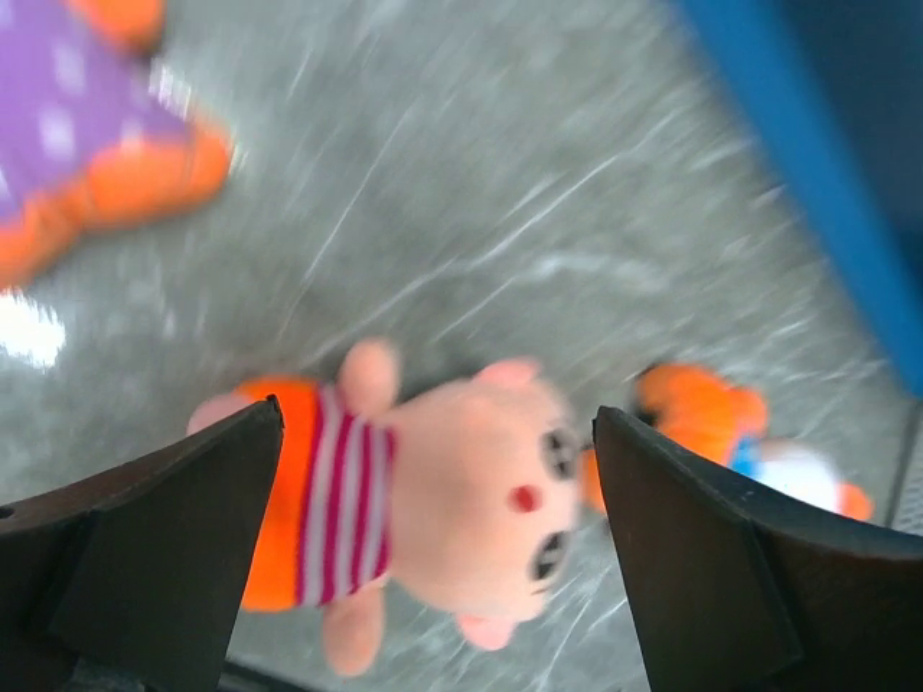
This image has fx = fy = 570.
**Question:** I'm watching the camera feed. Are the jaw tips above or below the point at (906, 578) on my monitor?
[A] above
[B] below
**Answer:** [A]

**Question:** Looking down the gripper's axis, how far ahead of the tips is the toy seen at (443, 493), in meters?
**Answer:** 0.014 meters

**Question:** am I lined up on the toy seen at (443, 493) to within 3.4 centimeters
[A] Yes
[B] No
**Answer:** [B]

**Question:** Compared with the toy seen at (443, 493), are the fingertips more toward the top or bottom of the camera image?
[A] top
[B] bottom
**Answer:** [A]

